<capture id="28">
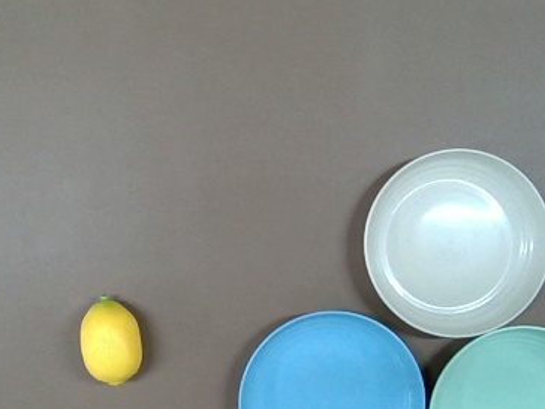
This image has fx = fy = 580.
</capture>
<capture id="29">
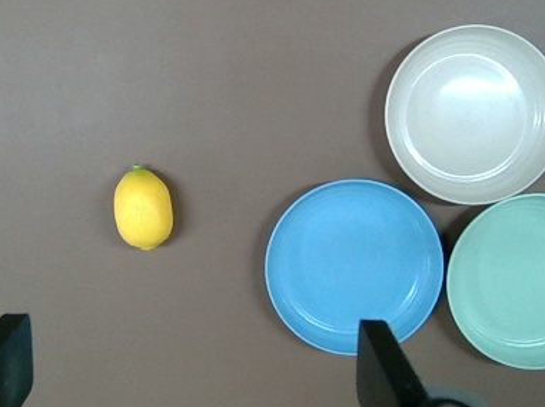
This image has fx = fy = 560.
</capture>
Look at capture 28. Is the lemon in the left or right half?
left
